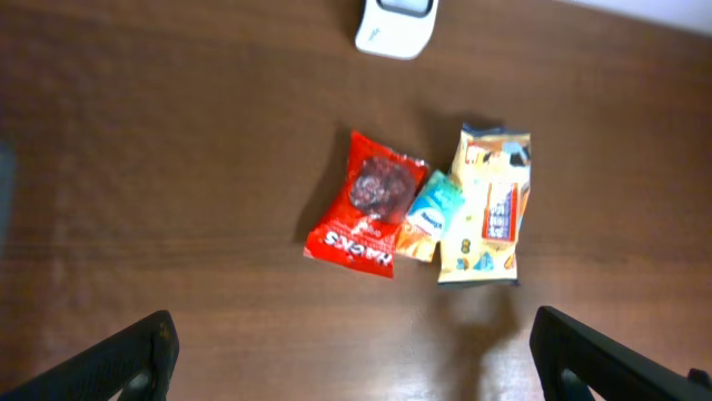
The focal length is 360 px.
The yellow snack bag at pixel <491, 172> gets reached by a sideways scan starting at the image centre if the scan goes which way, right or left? right
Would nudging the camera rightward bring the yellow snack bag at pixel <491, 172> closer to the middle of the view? yes
